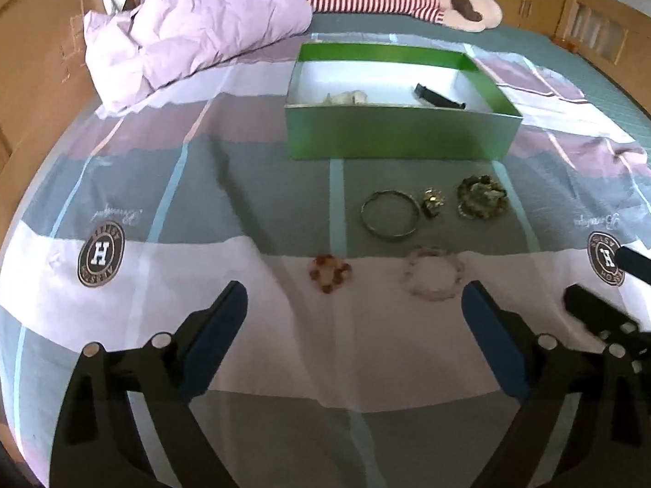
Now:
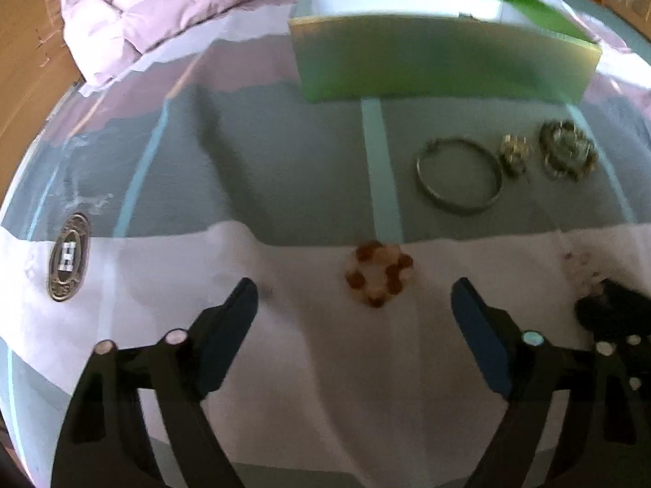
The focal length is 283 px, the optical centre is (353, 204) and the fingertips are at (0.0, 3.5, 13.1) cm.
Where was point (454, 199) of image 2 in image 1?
[383, 231]
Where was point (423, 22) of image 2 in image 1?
[378, 110]
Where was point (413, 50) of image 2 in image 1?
[368, 129]
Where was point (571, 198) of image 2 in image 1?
[476, 232]
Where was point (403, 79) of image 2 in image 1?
[360, 148]
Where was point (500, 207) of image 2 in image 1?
[416, 237]
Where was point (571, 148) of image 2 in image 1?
[482, 197]
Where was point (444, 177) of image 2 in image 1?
[379, 216]
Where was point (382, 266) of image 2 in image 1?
[331, 269]
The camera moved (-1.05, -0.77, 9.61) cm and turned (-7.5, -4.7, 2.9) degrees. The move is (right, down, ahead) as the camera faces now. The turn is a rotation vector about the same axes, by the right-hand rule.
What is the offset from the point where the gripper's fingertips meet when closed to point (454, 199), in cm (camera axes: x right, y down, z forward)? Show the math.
Match in image 1: (383, 231)
Lens distortion: too large to triangulate
Depth by eye ≈ 16.1 cm
Right of the camera ≈ 6.0 cm
Down from the camera ≈ -0.3 cm
Offset = (right, down, depth) - fingertips = (6.0, -0.3, 16.1) - (0.0, 3.5, 13.1) = (6.0, -3.8, 3.0) cm
Would closing now pinch that exact spot? no
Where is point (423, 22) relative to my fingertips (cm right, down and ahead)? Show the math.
Match in image 1: (378, 110)
Lens distortion: too large to triangulate
Depth by eye ≈ 15.4 cm
Right of the camera ≈ 4.6 cm
Down from the camera ≈ -12.0 cm
Offset = (right, down, depth) - fingertips = (4.6, -12.0, 15.4) - (0.0, 3.5, 13.1) = (4.6, -15.5, 2.3) cm
Would closing now pinch that exact spot? no
